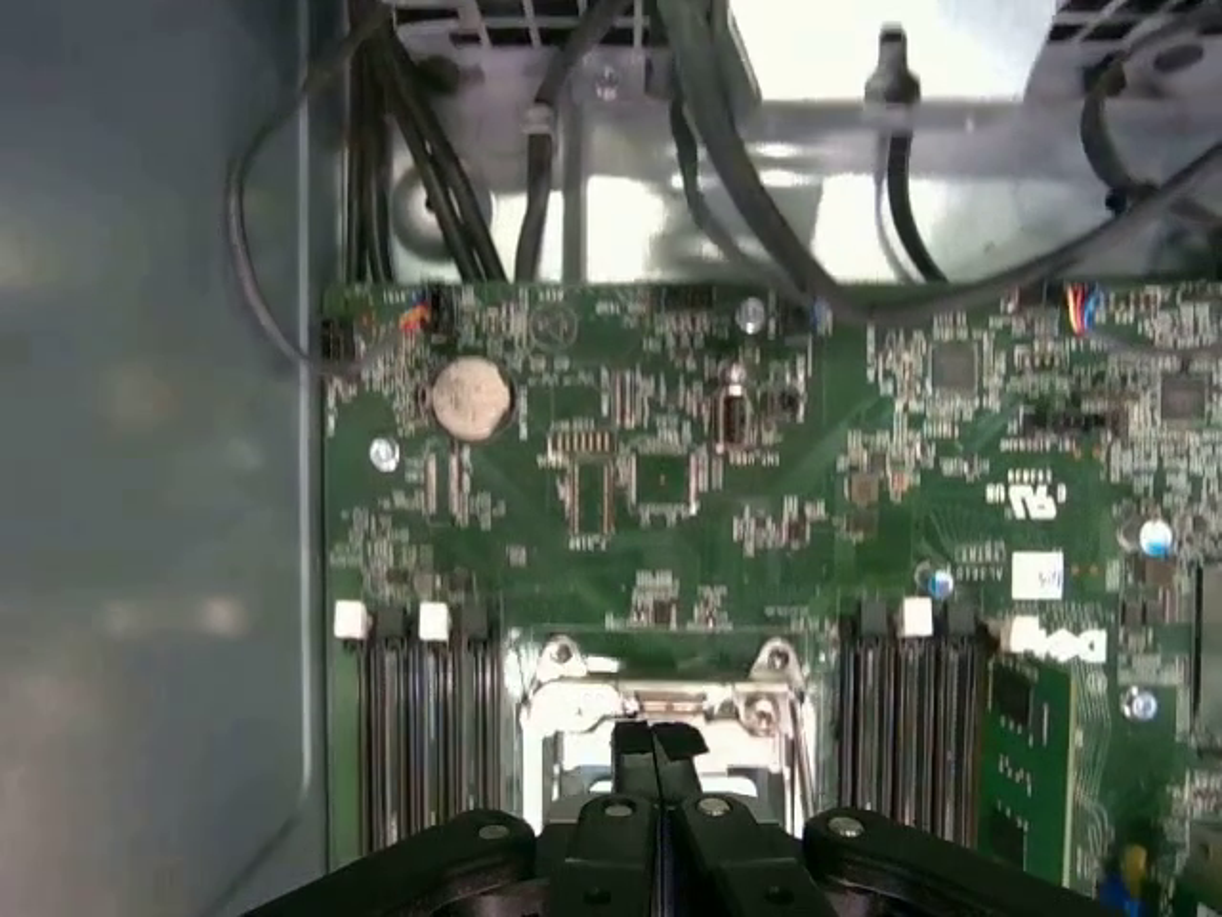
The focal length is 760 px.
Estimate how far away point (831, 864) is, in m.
0.10
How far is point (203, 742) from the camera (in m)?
0.15
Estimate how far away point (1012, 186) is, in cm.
20.3
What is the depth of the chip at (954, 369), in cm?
19.8
